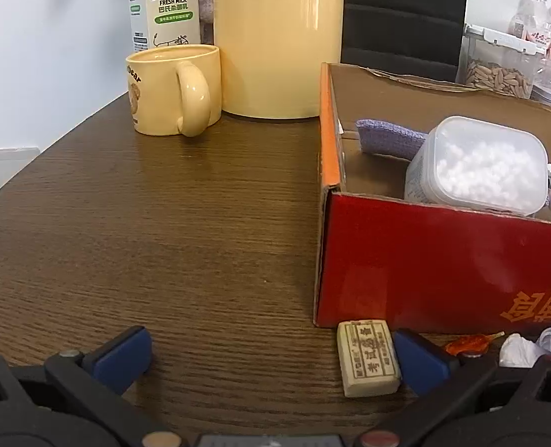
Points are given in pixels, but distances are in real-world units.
### What distance is there between the point at (x=359, y=87) and the point at (x=403, y=213)?
225mm

### Which has the lower depth value, the point at (x=459, y=169) or the point at (x=359, y=87)?
the point at (x=459, y=169)

### Please compute the straight-line distance between the point at (x=286, y=375) and the point at (x=17, y=143).
898mm

### How far off is the point at (x=422, y=30) from whoever took this picture?
416mm

